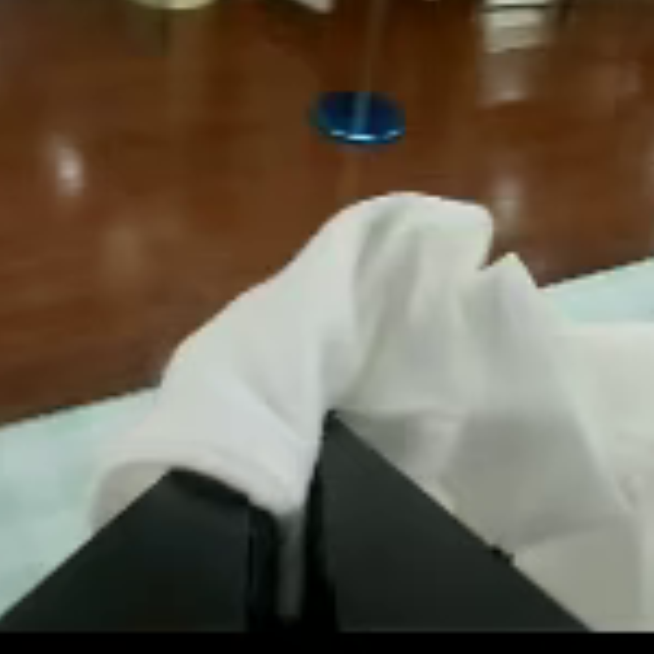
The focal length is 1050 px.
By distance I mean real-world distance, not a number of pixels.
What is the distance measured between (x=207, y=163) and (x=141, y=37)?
0.511m

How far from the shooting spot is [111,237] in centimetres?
188.3

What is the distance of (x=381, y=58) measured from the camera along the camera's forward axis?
252.9cm

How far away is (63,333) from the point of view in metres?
1.692

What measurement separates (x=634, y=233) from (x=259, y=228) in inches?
30.78

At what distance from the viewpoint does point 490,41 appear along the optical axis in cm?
267.7

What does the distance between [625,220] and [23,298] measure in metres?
1.231

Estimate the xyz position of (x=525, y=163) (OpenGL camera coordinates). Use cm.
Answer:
(43.3, 35.8, -228.7)

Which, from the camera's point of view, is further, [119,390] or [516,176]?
[516,176]

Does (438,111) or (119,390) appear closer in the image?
(119,390)

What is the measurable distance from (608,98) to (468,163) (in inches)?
20.78

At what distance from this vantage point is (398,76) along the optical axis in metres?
2.479

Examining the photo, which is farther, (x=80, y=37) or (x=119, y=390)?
(x=80, y=37)

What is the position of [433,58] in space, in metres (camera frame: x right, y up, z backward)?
(0.264, 0.663, -2.569)

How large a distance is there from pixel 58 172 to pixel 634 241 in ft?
3.796

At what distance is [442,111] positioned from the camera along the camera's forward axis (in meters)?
2.393

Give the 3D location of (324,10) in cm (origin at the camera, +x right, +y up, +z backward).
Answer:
(-0.5, 80.4, -263.3)

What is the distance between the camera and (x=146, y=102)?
7.288 ft

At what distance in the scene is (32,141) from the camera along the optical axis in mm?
2055

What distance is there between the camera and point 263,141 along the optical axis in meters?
2.186

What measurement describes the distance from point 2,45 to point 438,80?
39.77 inches
